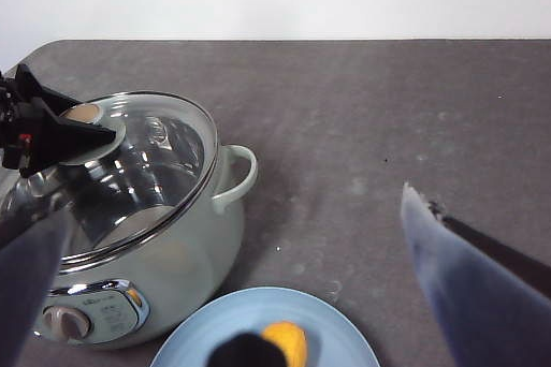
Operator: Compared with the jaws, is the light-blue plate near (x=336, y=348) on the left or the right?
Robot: right
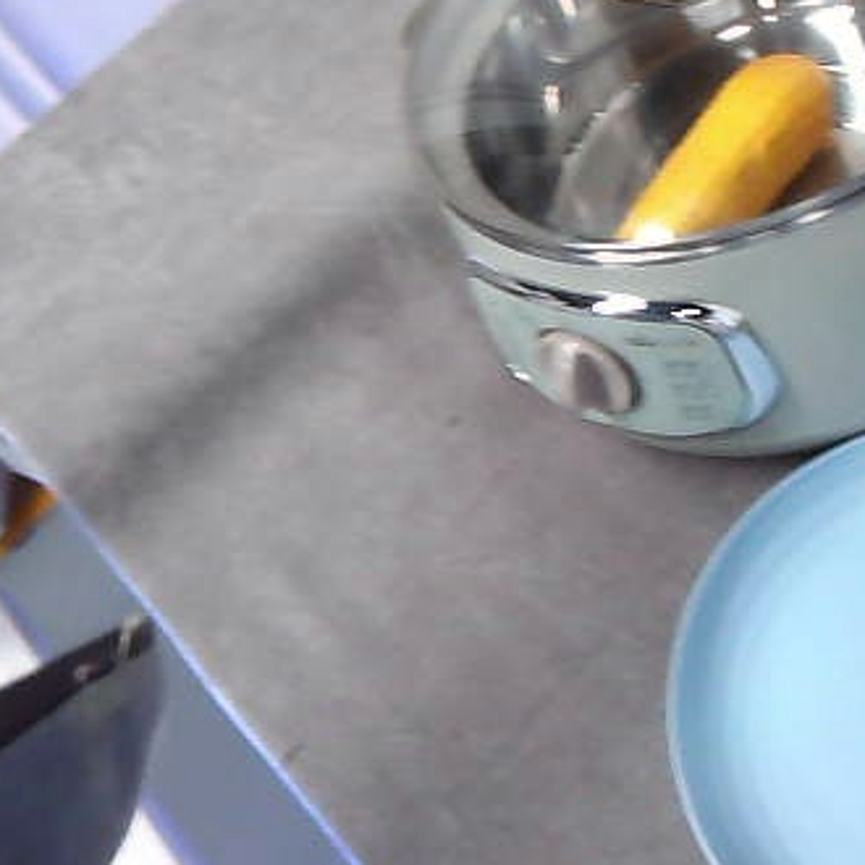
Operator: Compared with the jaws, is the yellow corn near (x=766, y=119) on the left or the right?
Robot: right
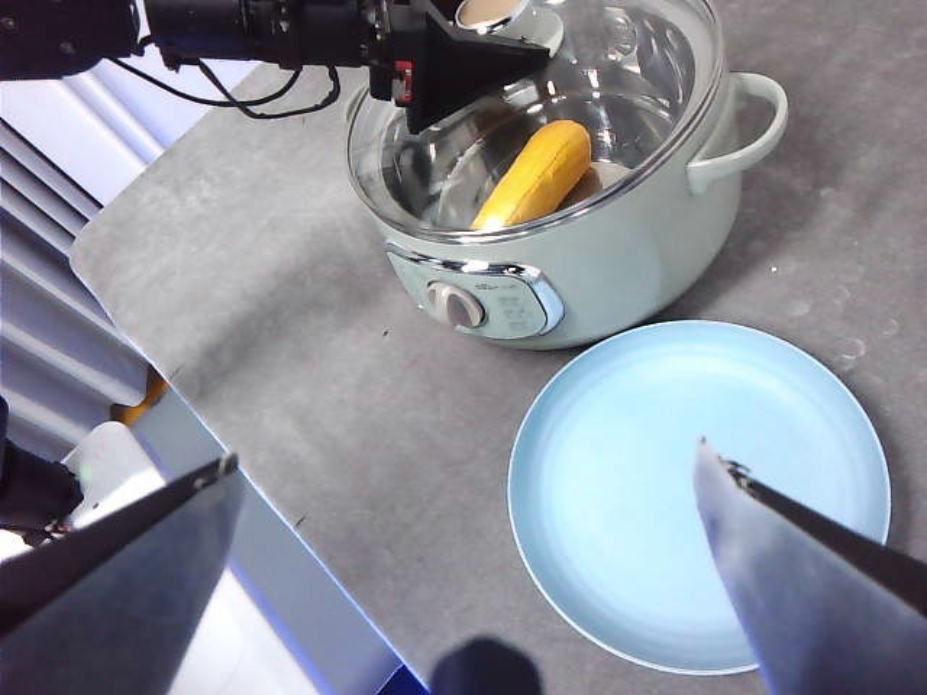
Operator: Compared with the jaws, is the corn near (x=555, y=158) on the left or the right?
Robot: right
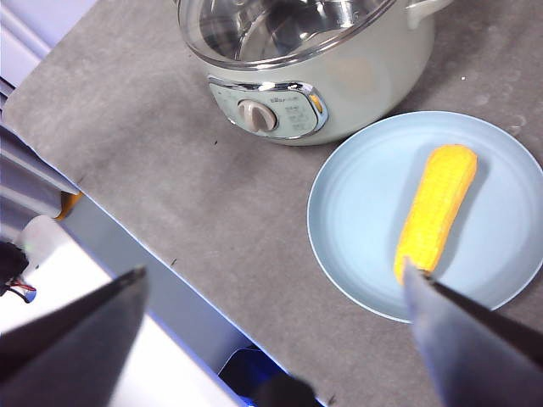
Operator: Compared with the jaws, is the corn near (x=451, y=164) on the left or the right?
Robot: right
